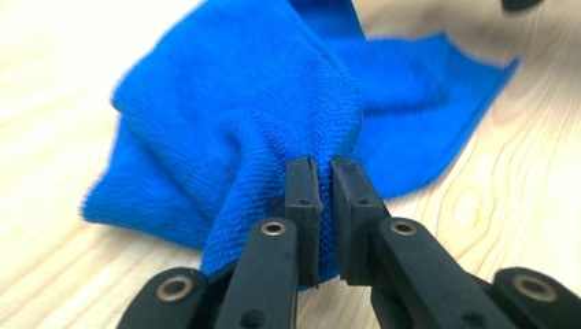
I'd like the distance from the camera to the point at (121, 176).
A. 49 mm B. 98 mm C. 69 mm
B
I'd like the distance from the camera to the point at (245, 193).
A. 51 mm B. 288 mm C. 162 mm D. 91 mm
D
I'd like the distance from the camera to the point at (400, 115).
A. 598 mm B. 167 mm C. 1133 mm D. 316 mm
B
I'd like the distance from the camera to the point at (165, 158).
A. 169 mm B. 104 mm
B
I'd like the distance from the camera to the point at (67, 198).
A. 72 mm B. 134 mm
B
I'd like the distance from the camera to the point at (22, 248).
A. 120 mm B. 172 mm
A
